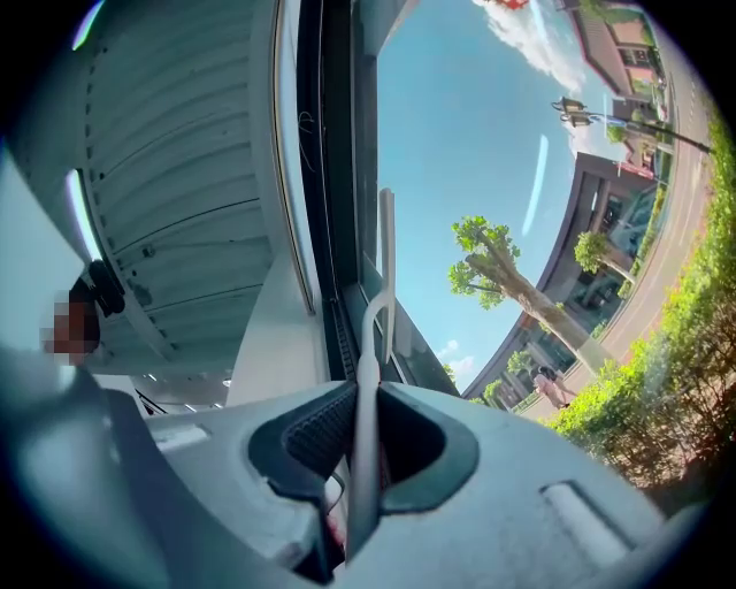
quick check: the thin shaft at (368, 367) or pixel (239, 330) closer to cam? Format: JSON
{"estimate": "thin shaft at (368, 367)"}
Say the depth of pixel (367, 283). (in cm) Format: JSON
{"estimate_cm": 47}
10 cm — is pixel (309, 357) closer than that to the camera? Format: JSON
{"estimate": false}
Compare the depth of pixel (314, 339) and pixel (235, 298). Which is farther? Format: JSON
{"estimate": "pixel (235, 298)"}
How far away from the viewer does pixel (294, 206) sit? (in cm) Format: JSON
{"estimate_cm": 30}
